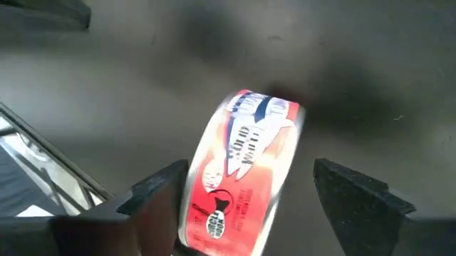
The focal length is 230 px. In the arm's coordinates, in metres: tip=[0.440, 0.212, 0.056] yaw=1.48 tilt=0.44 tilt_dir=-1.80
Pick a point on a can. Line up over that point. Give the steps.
Can: at (243, 158)
Going straight down, the gripper lands at: (253, 167)
Offset right in the image ≈ 0.001 m
Offset up in the image ≈ 0.011 m
Image right, in the arm's axes = (cos(yaw), sin(yaw)) = (cos(1.48), sin(1.48)) = (0.091, 0.996)
Image up, in the arm's axes = (-sin(yaw), cos(yaw)) = (-0.996, 0.091)
Move = offset right × image right + offset up × image up = 0.001 × (0.091, 0.996) + 0.011 × (-0.996, 0.091) = (-0.011, 0.002) m
Goal = tip + move = (0.440, 0.212) + (-0.011, 0.002) = (0.429, 0.214) m
Distance to move = √((-0.011)² + 0.002²) = 0.011 m
Lined up already (within 0.02 m)? 0.011 < 0.02, so yes
